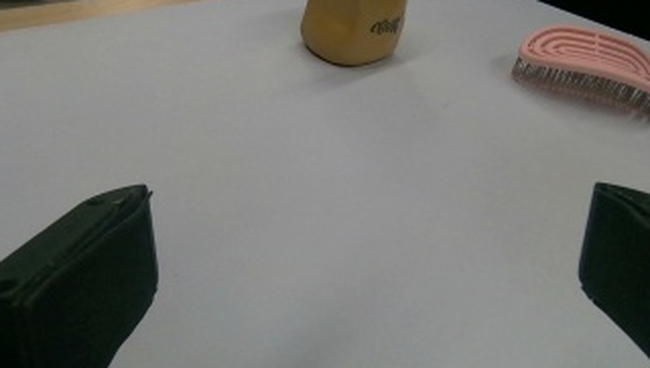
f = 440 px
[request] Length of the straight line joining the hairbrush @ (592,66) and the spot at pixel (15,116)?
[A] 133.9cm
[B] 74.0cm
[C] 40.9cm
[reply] [C] 40.9cm
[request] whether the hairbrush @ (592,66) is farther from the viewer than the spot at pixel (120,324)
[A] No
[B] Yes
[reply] [B] Yes
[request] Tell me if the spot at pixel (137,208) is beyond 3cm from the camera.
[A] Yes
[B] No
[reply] [A] Yes
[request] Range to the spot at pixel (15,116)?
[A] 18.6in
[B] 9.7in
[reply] [B] 9.7in
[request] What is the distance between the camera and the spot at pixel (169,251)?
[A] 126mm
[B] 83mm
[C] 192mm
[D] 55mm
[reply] [C] 192mm
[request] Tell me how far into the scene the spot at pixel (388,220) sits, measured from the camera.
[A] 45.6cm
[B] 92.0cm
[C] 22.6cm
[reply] [C] 22.6cm
